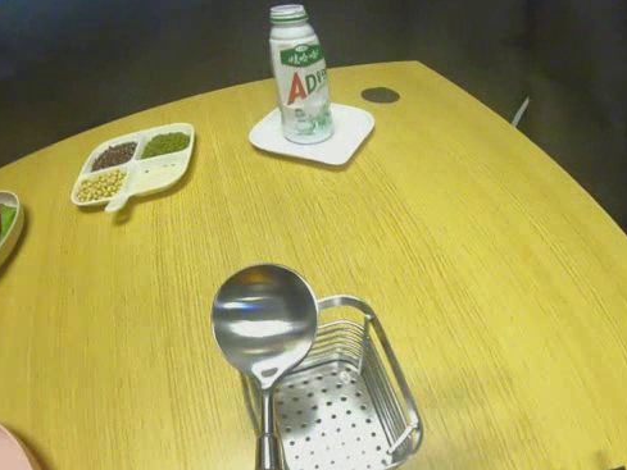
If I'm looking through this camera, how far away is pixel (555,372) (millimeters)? 251
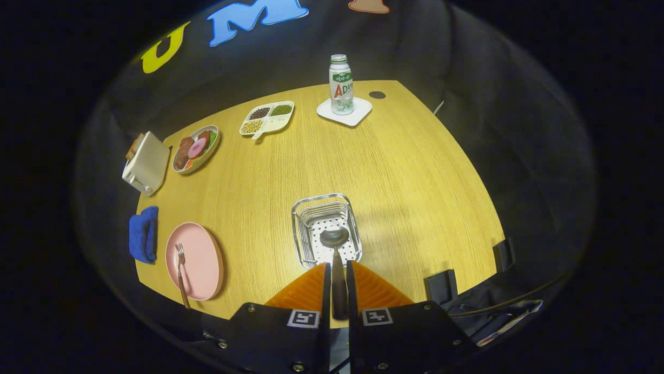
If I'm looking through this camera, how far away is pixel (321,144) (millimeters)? 400
